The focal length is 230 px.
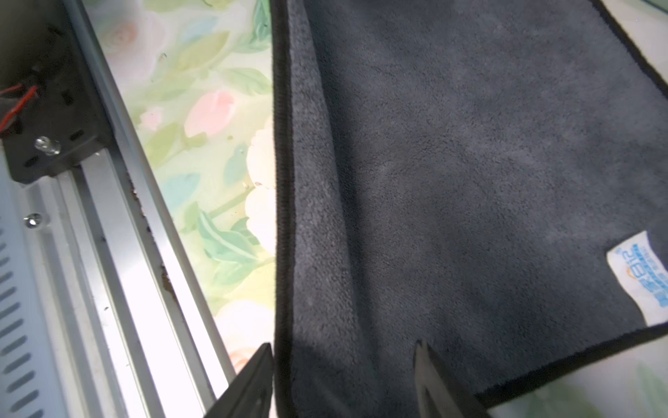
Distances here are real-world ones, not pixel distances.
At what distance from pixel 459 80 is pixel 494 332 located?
0.504 ft

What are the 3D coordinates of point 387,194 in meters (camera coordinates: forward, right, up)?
(0.152, 0.033, 0.012)

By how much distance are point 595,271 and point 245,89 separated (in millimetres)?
253

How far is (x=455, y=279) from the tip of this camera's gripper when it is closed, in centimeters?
8.3

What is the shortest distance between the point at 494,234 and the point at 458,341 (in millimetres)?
62

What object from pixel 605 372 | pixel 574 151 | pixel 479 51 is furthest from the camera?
pixel 479 51

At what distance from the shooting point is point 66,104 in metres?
0.173

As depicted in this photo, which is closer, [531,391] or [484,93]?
[531,391]

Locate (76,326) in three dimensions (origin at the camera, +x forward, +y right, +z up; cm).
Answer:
(14.8, -16.5, -6.6)

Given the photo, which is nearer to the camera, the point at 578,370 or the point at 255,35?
the point at 578,370

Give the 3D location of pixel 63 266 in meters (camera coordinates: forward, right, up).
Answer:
(0.157, -0.183, -0.032)

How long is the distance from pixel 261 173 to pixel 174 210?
6.5cm

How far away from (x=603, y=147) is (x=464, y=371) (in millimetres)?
157

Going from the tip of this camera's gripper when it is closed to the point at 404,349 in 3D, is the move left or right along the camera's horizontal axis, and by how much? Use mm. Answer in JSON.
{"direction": "right", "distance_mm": 38}

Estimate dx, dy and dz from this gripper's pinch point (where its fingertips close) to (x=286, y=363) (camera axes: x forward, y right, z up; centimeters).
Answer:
(2.4, -2.6, -1.9)

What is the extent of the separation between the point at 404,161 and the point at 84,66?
26.2cm

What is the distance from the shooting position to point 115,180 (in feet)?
0.561

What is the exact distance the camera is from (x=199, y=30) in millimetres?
196

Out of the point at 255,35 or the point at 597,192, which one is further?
the point at 255,35

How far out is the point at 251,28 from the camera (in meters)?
0.193

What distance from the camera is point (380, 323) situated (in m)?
0.136

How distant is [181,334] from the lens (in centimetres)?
14.5

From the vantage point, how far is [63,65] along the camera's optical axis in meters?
0.180

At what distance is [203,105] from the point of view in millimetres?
180

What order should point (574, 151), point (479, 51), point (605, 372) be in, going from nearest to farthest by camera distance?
1. point (605, 372)
2. point (574, 151)
3. point (479, 51)

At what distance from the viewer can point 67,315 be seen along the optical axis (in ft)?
0.493

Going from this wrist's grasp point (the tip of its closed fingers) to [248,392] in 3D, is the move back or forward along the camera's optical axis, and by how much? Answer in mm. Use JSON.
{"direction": "back", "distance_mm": 27}
